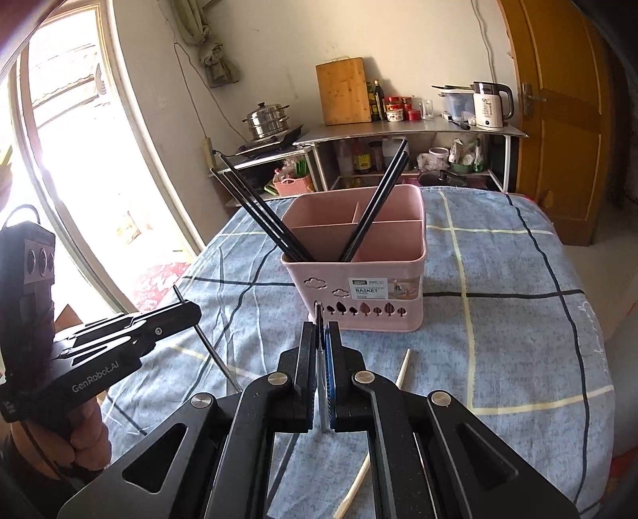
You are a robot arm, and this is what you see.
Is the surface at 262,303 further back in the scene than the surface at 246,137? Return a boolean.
false

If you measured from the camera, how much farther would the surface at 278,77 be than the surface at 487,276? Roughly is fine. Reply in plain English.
In this image, the surface at 278,77 is behind the surface at 487,276 by roughly 100 cm.

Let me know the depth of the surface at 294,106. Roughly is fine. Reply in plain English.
The surface at 294,106 appears at a camera distance of 142 cm.

